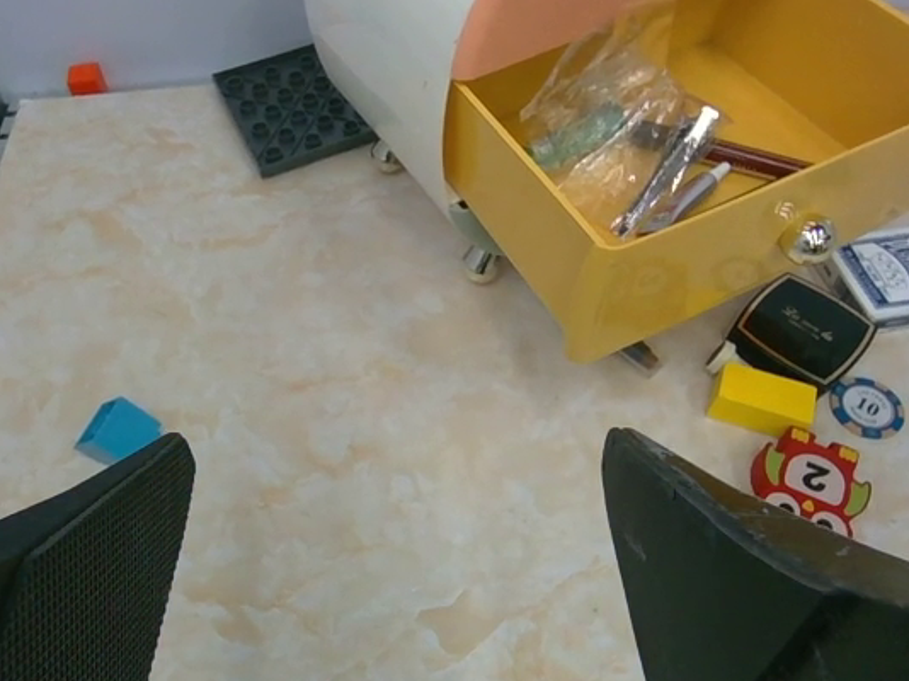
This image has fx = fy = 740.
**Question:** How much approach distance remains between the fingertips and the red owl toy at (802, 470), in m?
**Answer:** Approximately 0.120 m.

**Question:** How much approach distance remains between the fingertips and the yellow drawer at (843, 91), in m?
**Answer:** Approximately 0.279 m.

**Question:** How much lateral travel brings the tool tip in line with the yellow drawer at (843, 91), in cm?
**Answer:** Right by 24.0 cm.

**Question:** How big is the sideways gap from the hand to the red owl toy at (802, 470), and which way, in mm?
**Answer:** Right by 214 mm.

